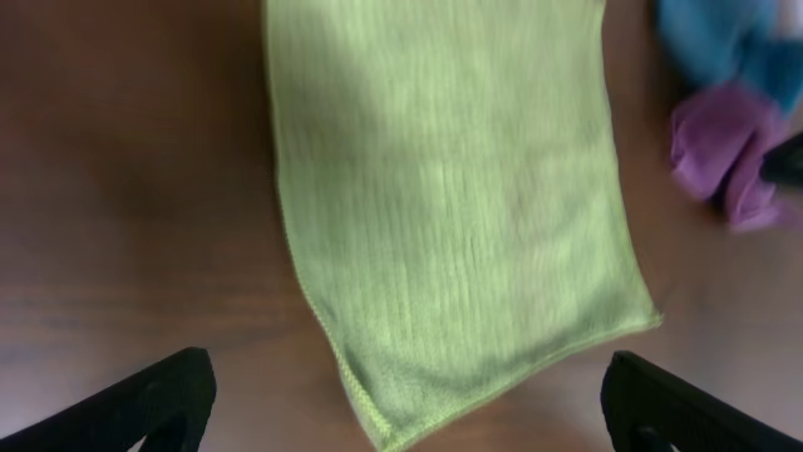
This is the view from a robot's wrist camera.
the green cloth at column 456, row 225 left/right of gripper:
right
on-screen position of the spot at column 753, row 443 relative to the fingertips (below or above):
below
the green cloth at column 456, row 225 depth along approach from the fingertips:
6.9 inches
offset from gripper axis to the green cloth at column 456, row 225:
right by 1.4 inches / down by 1.9 inches
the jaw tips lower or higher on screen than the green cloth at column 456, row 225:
lower
